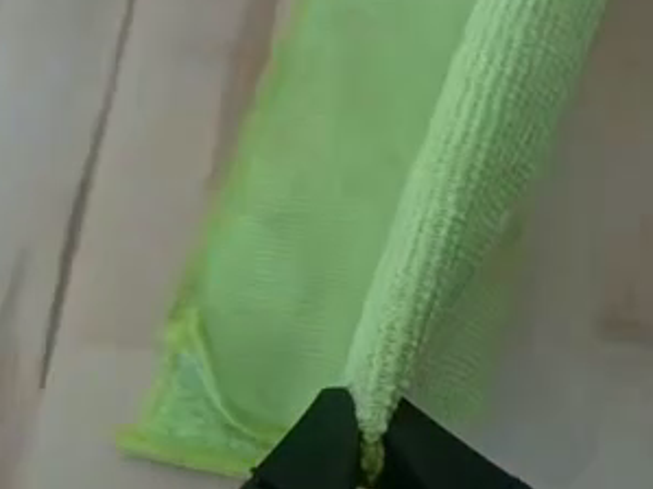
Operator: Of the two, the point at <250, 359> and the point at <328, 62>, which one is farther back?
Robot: The point at <328, 62> is the more distant one.
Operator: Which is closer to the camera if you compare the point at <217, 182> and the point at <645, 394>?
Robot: The point at <645, 394> is nearer the lens.
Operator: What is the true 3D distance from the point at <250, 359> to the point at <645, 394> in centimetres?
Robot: About 9.1 centimeters apart.
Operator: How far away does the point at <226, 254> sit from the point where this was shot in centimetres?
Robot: 17.9 centimeters.
